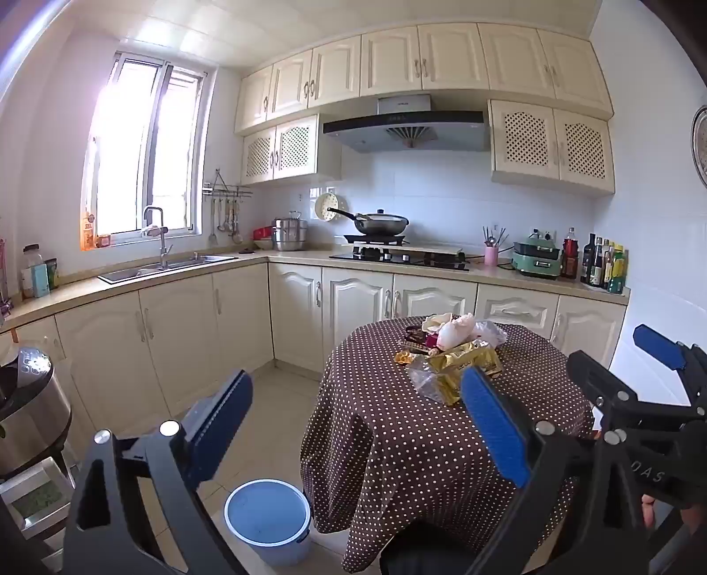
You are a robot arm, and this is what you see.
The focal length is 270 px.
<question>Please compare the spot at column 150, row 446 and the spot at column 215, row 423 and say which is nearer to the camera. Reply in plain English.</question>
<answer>Between the spot at column 215, row 423 and the spot at column 150, row 446, the nearer to the camera turns out to be the spot at column 150, row 446.</answer>
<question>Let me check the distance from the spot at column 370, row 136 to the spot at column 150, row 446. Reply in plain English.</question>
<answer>In the real scene, the spot at column 370, row 136 and the spot at column 150, row 446 are separated by 1.73 meters, point to point.</answer>
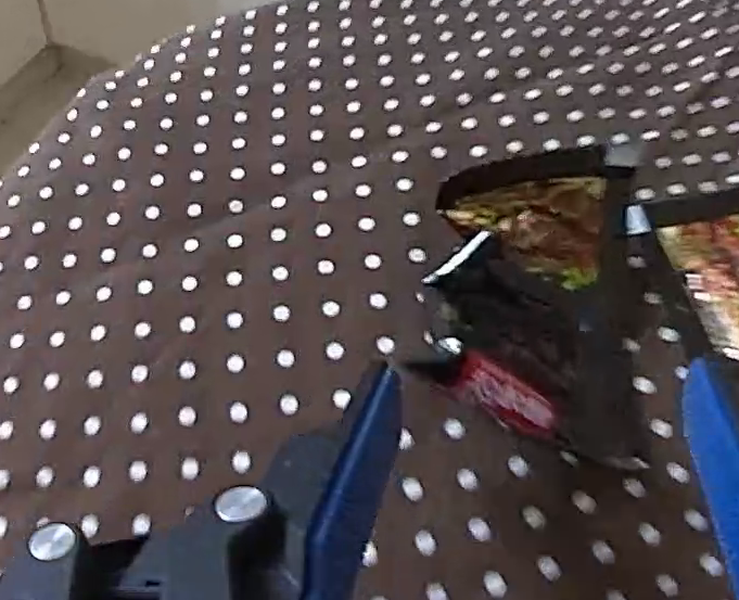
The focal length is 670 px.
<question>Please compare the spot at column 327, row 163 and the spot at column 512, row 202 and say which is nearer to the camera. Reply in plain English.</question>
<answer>Between the spot at column 512, row 202 and the spot at column 327, row 163, the nearer to the camera turns out to be the spot at column 512, row 202.</answer>
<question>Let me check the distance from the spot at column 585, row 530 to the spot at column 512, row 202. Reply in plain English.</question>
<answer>In the real scene, the spot at column 585, row 530 and the spot at column 512, row 202 are separated by 0.08 meters, point to point.</answer>
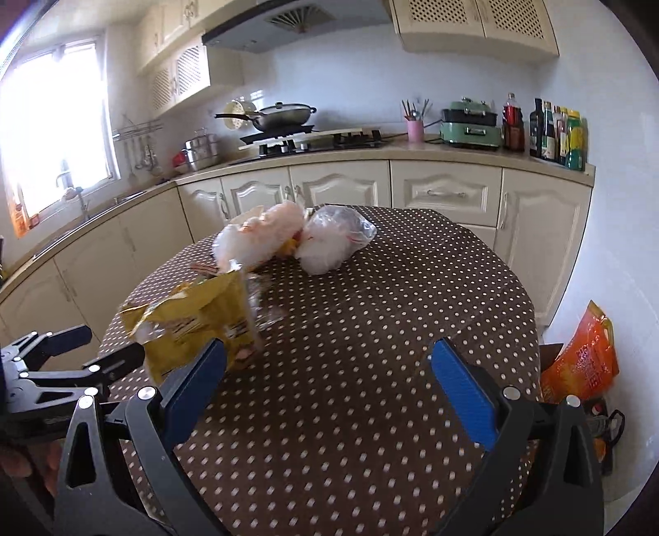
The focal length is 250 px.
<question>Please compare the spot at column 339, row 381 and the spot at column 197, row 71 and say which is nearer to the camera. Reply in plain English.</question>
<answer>Between the spot at column 197, row 71 and the spot at column 339, row 381, the nearer to the camera turns out to be the spot at column 339, row 381.</answer>
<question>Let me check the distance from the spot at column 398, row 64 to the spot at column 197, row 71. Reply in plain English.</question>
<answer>In the real scene, the spot at column 398, row 64 and the spot at column 197, row 71 are separated by 1.23 meters, point to point.</answer>
